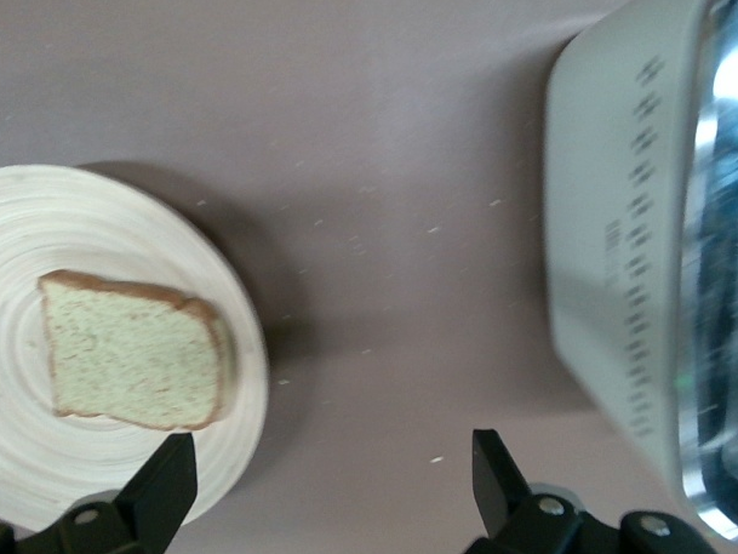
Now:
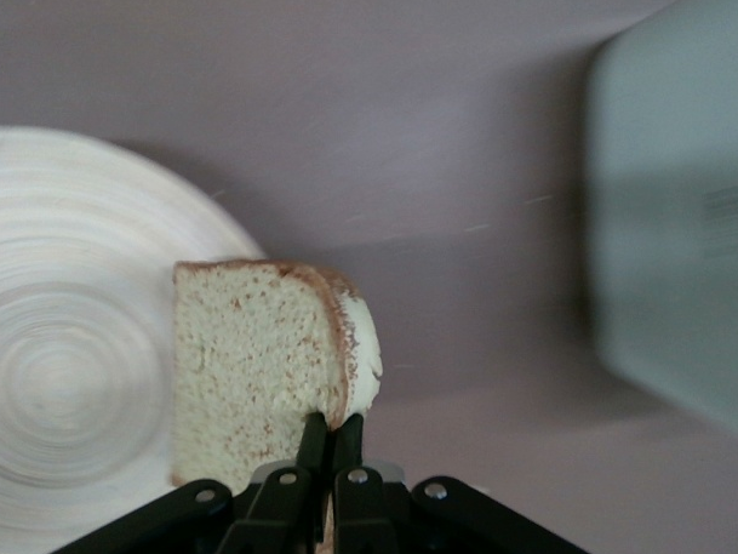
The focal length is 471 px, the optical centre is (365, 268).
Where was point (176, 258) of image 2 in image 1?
[163, 261]
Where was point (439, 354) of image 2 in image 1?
[396, 345]
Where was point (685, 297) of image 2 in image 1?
[590, 320]
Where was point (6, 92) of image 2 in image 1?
[34, 124]
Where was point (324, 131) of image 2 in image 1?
[286, 147]
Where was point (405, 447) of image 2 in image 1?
[368, 422]
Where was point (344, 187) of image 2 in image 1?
[306, 196]
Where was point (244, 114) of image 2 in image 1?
[217, 134]
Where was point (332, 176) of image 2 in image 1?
[295, 187]
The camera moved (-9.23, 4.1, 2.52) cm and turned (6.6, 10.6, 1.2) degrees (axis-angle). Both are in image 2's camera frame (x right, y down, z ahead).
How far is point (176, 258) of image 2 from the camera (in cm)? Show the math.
In image 1: (163, 261)
Lens distortion: small
Without the rotation = (163, 261) rotated by (-6.6, -10.6, -1.2) degrees = (48, 323)
Disparity in x = 48 - 176 = -128 px
Pixels from centre = 48 - 365 = -317 px
Depth = (focal length * move right - pixels from centre * move ahead) / disparity = (471 * (-9.23) - (-317) * 2.52) / (-128) = (-4347.33 - (-798.84)) / (-128) = -3548.49 / (-128) = 27.7 cm
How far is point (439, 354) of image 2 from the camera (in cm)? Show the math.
In image 1: (396, 345)
Lens distortion: small
Without the rotation = (396, 345) rotated by (-6.6, -10.6, -1.2) degrees = (310, 403)
Disparity in x = 310 - 439 = -129 px
Pixels from centre = 310 - 365 = -55 px
Depth = (focal length * move right - pixels from centre * move ahead) / disparity = (471 * (-9.23) - (-55) * 2.52) / (-129) = (-4347.33 - (-138.6)) / (-129) = -4208.73 / (-129) = 32.6 cm
